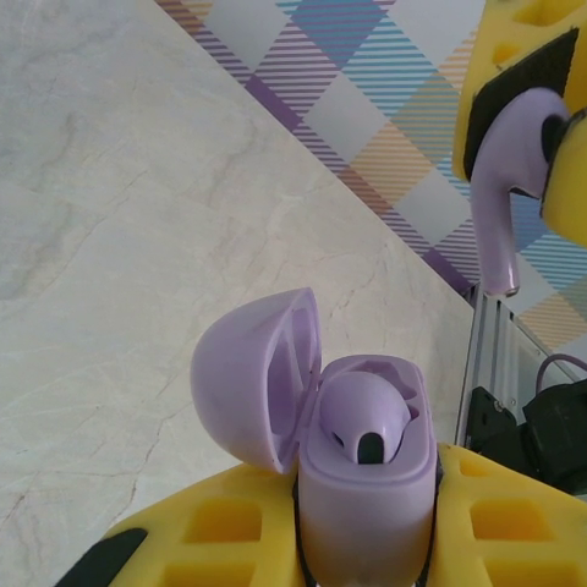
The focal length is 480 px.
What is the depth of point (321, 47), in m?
0.611
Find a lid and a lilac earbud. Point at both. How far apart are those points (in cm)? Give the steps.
Lid: pixel (257, 360), depth ~ 6.6 cm
Lilac earbud: pixel (363, 412), depth ~ 6.6 cm
Offset across the image ~ 1.6 cm
Depth offset = 6.6 - 6.6 = 0.0 cm
Straight-line distance = sqrt(offset across the image**2 + depth offset**2) = sqrt(1.6**2 + 0.0**2) = 1.6 cm
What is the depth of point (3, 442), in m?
0.247
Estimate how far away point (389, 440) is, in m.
0.065
